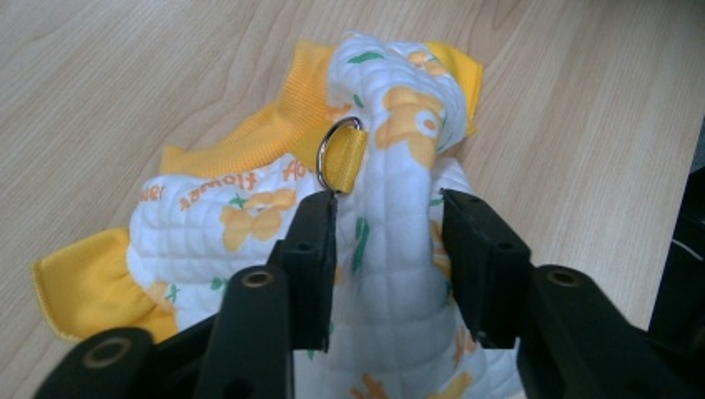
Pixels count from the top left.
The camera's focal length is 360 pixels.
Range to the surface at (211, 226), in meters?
0.137 m or so.

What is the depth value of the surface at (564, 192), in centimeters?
That's 19.4 cm.

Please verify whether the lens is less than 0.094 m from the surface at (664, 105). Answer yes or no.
no

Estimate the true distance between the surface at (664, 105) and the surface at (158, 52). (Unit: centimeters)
About 29.4 cm, straight-line.

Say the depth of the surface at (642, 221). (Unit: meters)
Maybe 0.192 m.

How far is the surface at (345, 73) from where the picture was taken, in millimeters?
147 mm, roughly.

